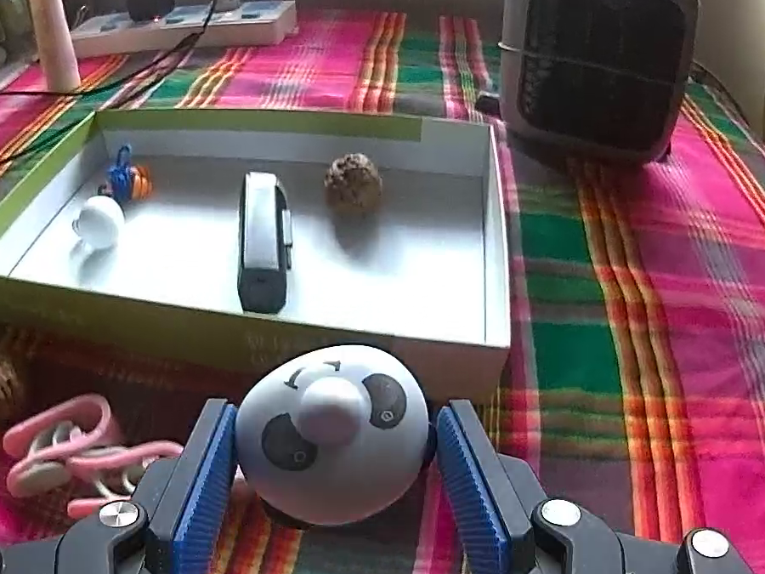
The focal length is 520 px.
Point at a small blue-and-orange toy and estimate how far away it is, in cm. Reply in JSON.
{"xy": [125, 175], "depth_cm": 26.8}
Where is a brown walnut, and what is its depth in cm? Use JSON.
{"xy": [355, 182], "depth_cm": 24.2}
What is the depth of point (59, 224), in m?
0.27
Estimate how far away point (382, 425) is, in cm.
10.9
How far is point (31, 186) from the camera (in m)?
0.25
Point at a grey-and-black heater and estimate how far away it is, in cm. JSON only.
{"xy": [599, 48], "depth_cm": 24.4}
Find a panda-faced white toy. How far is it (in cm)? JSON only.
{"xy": [331, 433], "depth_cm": 10.6}
